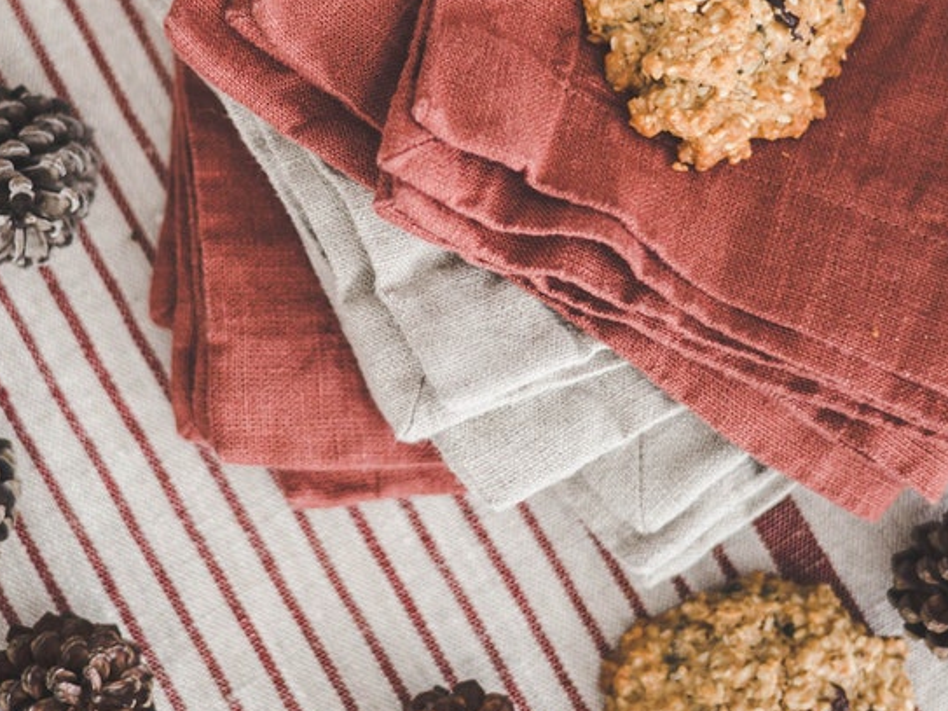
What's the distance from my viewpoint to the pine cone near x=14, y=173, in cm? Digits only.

41.4

